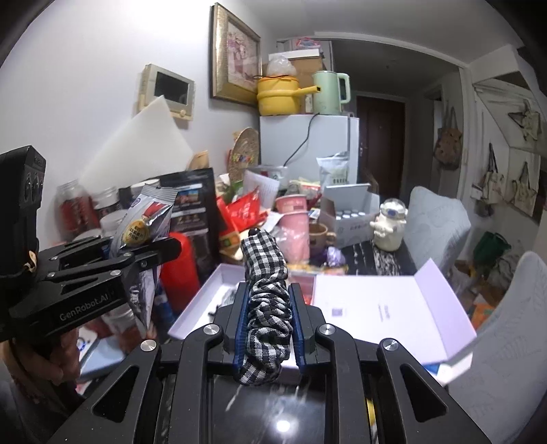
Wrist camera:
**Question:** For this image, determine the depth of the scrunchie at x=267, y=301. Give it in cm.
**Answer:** Somewhere near 10.6 centimeters.

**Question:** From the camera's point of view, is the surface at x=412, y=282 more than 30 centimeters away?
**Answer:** Yes.

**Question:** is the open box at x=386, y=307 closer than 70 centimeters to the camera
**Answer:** Yes.

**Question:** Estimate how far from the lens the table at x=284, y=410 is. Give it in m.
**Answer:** Somewhere near 0.225 meters.

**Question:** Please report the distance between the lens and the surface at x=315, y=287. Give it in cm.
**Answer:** Approximately 39.7 centimeters.

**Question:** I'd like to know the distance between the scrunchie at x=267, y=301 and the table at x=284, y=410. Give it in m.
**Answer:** Straight line: 0.252 meters.

